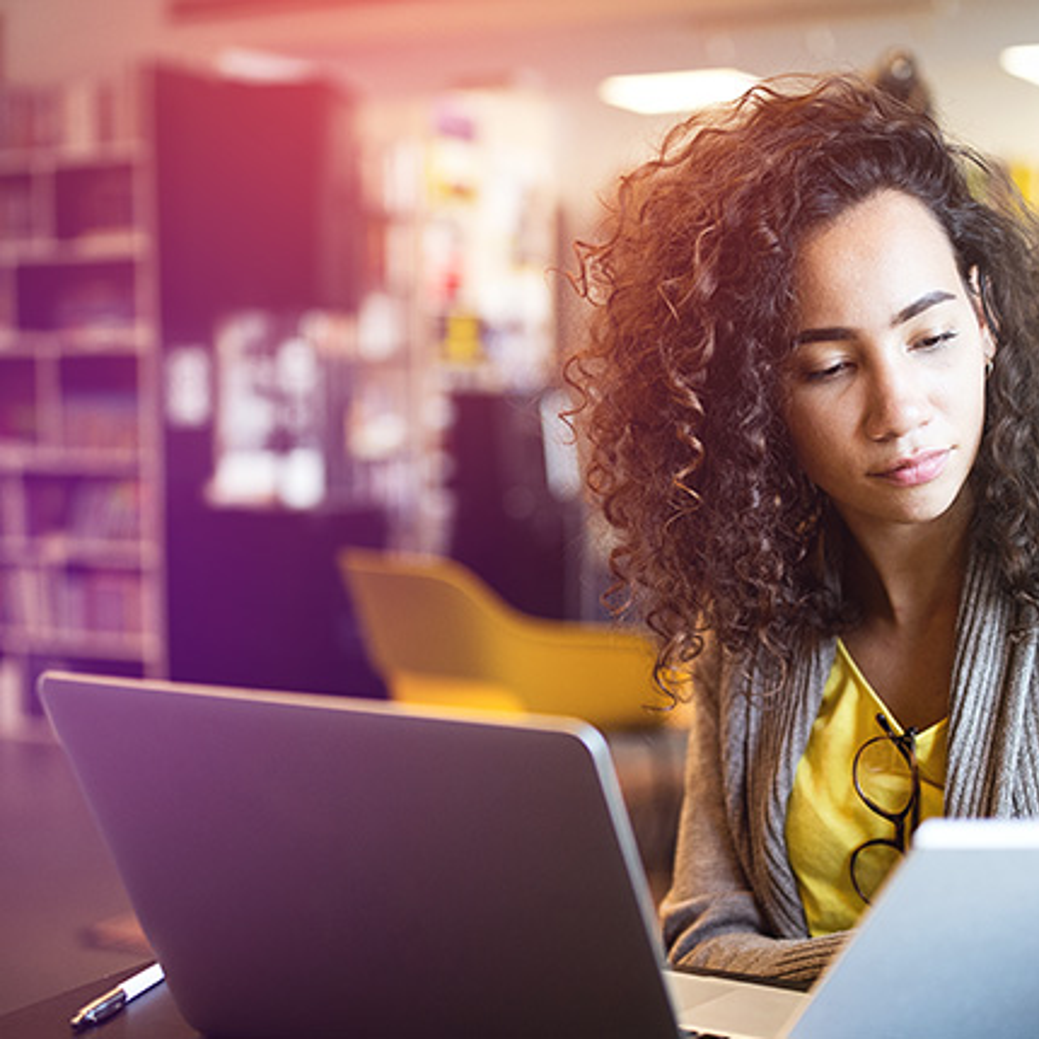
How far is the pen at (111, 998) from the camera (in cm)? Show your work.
Edge pixels: (71, 1029), (162, 969)
True span parallel to the image plane ~ 7.8 cm
Apparent span = sqrt((162 - 71)**2 + (1029 - 969)**2) = 109 px
Focal length ~ 1540 px
Distance from the camera = focal length * true span / apparent span = 1540 * 7.8 / 109 = 110.2 cm
